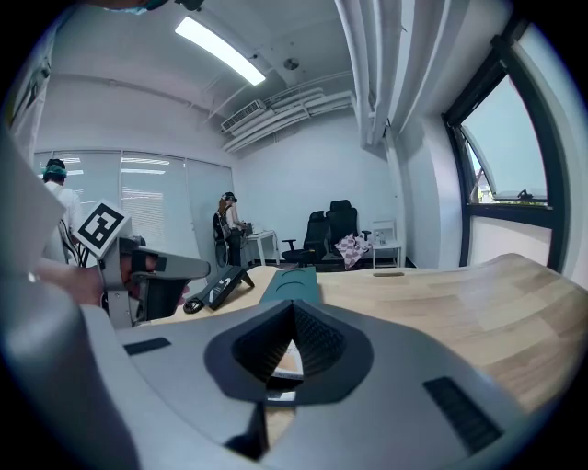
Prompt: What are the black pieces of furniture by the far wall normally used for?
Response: Sitting on

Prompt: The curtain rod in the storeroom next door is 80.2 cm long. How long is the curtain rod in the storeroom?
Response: 80.2 cm

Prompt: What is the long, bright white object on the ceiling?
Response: It is a ceiling light.

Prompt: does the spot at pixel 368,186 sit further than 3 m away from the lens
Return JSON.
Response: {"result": false}

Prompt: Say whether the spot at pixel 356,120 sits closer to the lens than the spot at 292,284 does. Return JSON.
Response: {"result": false}

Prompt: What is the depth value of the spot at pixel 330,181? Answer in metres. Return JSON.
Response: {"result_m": 2.31}

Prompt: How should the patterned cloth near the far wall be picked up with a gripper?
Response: Pinch a loose fold and lift gently.

